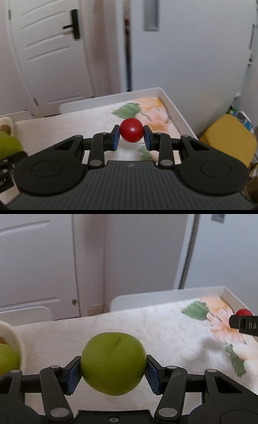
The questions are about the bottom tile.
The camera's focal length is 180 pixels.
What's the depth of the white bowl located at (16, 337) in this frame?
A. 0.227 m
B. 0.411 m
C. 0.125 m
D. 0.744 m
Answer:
A.
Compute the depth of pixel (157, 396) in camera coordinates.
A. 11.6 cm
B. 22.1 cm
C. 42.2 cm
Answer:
B.
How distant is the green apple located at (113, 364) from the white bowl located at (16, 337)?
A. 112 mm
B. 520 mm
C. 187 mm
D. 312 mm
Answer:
C.
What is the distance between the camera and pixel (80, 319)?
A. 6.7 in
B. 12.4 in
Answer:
B.
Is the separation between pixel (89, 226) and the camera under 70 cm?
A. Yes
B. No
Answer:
B.
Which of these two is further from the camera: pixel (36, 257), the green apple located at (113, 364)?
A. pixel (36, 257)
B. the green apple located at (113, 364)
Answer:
A.
